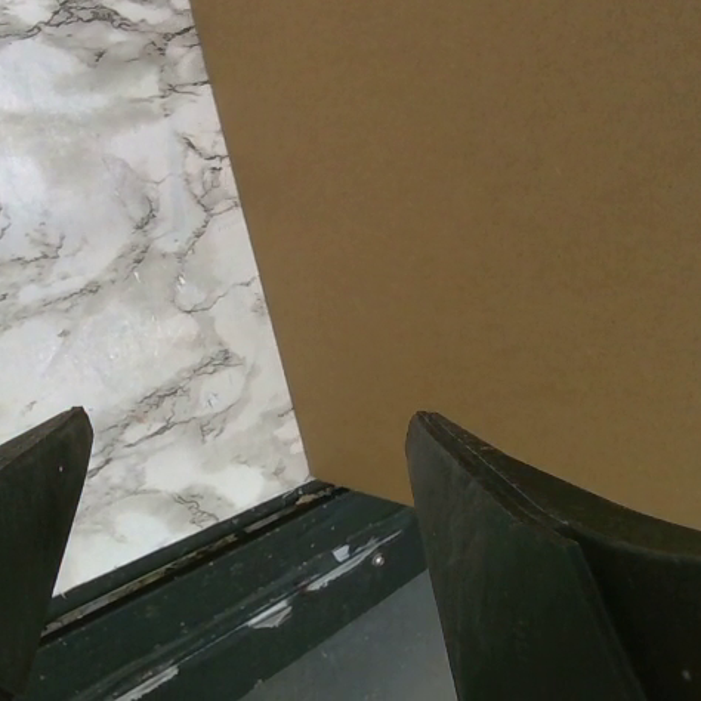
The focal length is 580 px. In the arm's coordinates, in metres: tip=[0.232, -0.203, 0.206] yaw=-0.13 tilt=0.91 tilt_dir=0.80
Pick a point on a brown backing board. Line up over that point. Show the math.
Brown backing board: at (490, 179)
Where the gripper would land: (40, 334)
Error right in the picture ≈ 0.137 m
Error up in the picture ≈ 0.071 m
Picture right, in the arm's axes = (cos(yaw), sin(yaw)) = (cos(-0.13), sin(-0.13)) = (0.992, -0.130)
Picture up, in the arm's axes = (-sin(yaw), cos(yaw)) = (0.130, 0.992)
Move = error right × picture right + error up × picture up = 0.137 × (0.992, -0.130) + 0.071 × (0.130, 0.992) = (0.145, 0.053) m
Goal = tip + move = (0.232, -0.203) + (0.145, 0.053) = (0.377, -0.150) m
Length of the move = √(0.145² + 0.053²) = 0.154 m
Lined up before the move (within 0.02 m)? 0.154 ≥ 0.02, so no
